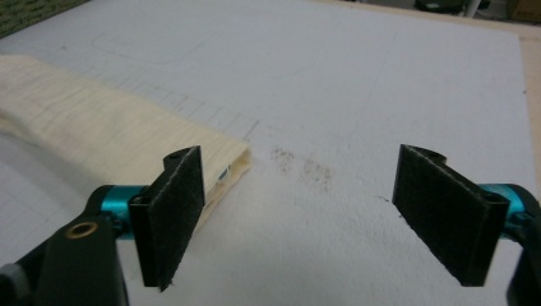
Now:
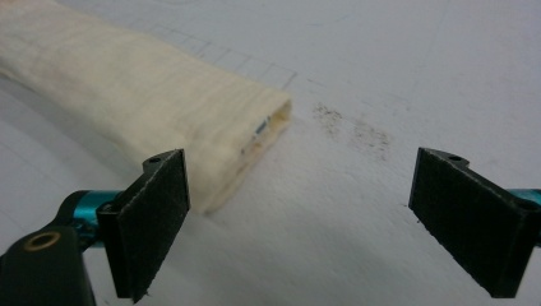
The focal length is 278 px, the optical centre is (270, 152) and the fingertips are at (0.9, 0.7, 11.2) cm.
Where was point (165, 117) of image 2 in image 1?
[149, 169]
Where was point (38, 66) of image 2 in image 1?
[50, 128]
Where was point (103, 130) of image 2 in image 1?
[99, 179]
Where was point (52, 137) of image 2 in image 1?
[53, 185]
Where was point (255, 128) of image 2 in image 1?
[218, 175]
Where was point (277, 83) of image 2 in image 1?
[241, 131]
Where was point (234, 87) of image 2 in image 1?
[203, 138]
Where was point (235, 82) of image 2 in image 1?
[206, 135]
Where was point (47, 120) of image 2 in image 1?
[49, 171]
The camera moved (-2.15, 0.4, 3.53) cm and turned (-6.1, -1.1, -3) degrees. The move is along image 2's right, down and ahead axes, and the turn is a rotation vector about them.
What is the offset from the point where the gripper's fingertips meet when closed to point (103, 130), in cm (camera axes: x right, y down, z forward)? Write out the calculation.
Same point in image 1: (99, 179)
Lens distortion: small
Without the rotation = (99, 179) rotated by (6.1, 1.1, 3) degrees = (106, 140)
Parallax in y = 140 − 130 = 10 px
Pixels from centre = 140 − 152 = -12 px
Depth = (focal length × move down − pixels from centre × move ahead) ÷ parallax = (278 × 0.4 − (-12) × 3.53) ÷ 10 = (111.2 − (-42.36)) ÷ 10 = 153.56 ÷ 10 = 15.4 cm
Right of the camera = (x − centre x) × depth ÷ focal length = (103 − 270) × 15.4 ÷ 278 = -9.3 cm
Down from the camera = (y − centre y) × depth ÷ focal length = (130 − 152) × 15.4 ÷ 278 = -1.2 cm
From the fingertips = (right, down, depth) − fingertips = (-9.3, -1.2, 15.4) − (0.9, 0.7, 11.2) = (-10.2, -1.9, 4.2) cm
Between the fingers? no
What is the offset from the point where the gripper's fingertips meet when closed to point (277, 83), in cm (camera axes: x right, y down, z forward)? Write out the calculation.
Same point in image 1: (241, 131)
Lens distortion: small
Without the rotation = (241, 131) rotated by (6.1, 1.1, 3) degrees = (248, 100)
Parallax in x = 248 − 277 = -29 px
Pixels from centre = 248 − 270 = -22 px
Depth = (focal length × move right − pixels from centre × move ahead) ÷ parallax = (278 × (-2.15) − (-22) × 3.53) ÷ (-29) = (-597.7 − (-77.66)) ÷ (-29) = -520.04 ÷ (-29) = 17.9 cm
Right of the camera = (x − centre x) × depth ÷ focal length = (277 − 270) × 17.9 ÷ 278 = 0.5 cm
Down from the camera = (y − centre y) × depth ÷ focal length = (83 − 152) × 17.9 ÷ 278 = -4.4 cm
From the fingertips = (right, down, depth) − fingertips = (0.5, -4.4, 17.9) − (0.9, 0.7, 11.2) = (-0.4, -5.1, 6.7) cm
Between the fingers? no
